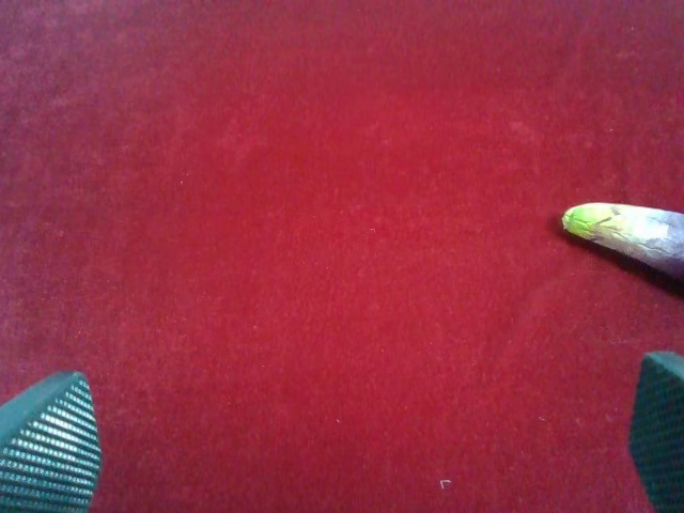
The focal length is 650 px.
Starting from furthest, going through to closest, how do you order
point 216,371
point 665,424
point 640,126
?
point 640,126 → point 216,371 → point 665,424

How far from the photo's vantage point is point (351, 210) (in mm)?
457

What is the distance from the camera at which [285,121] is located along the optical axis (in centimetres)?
50.6

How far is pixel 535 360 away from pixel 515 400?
0.029 m

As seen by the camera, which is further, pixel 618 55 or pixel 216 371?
pixel 618 55

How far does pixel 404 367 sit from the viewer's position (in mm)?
390

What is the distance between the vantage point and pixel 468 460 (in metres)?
0.360

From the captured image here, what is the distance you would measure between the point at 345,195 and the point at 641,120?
0.775 ft

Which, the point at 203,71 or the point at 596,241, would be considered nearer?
the point at 596,241

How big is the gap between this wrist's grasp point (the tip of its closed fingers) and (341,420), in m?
0.261

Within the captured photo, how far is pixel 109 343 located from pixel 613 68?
0.436 meters

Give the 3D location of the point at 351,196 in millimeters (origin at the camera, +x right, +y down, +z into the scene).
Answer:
(4, -44, 464)

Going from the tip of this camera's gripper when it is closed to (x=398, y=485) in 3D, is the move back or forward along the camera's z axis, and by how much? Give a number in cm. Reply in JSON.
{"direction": "forward", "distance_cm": 23.2}

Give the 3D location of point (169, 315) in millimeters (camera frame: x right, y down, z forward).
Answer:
(-111, 36, 412)

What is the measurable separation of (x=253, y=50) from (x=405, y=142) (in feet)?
0.532

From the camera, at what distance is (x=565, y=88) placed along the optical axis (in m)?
0.522

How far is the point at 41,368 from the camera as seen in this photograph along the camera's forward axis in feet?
1.290

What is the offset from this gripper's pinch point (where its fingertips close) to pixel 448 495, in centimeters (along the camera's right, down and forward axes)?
(5.1, 9.8, 22.9)

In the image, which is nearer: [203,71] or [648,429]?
[648,429]

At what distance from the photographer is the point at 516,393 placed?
1.248 ft

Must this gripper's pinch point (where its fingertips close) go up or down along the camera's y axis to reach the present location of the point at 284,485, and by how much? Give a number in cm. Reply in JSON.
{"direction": "down", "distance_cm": 9.5}

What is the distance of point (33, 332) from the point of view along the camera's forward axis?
0.407 metres

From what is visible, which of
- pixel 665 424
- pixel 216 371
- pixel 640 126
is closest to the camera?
pixel 665 424

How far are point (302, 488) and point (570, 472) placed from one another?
144 mm

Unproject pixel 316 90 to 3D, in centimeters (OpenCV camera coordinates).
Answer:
(-2.3, -13.5, 52.5)

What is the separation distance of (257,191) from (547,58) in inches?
10.58

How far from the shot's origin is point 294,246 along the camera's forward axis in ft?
1.444
